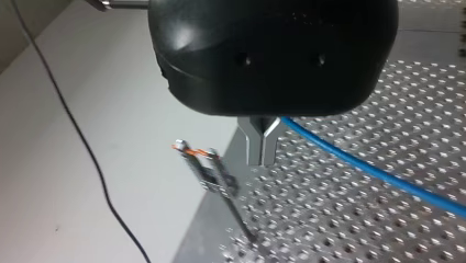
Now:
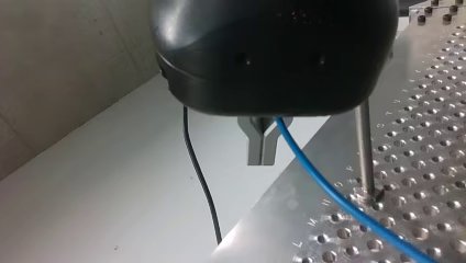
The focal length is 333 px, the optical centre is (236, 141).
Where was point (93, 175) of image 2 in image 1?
[10, 159]
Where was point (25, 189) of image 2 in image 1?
out of view
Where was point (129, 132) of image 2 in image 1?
[35, 104]
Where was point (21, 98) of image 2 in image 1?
out of view
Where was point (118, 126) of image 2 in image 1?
[20, 98]
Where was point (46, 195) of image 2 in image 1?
out of view
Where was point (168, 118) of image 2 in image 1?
[76, 83]
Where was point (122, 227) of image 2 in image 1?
[58, 208]
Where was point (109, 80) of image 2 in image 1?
out of view
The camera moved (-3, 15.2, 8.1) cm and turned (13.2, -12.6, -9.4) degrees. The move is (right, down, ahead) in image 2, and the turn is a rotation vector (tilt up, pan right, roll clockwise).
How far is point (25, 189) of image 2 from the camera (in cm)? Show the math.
Same point in image 1: out of view, so can't triangulate
Depth by eye ≈ 175.8 cm
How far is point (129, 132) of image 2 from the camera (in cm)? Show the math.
Same point in image 1: (35, 104)
Lens distortion: small
With the camera's turn undone = (35, 104) rotated by (-13.2, 12.6, 9.4) degrees = (127, 157)
Parallax in y = 157 − 132 = 25 px
Pixels from centre = 157 − 141 = 16 px
Depth = (focal length × move down − pixels from centre × move ahead) / parallax = (333 × 15.2 − 16 × 8.1) / 25 = (5061.6 − 129.6) / 25 = 4932 / 25 = 197.3 cm
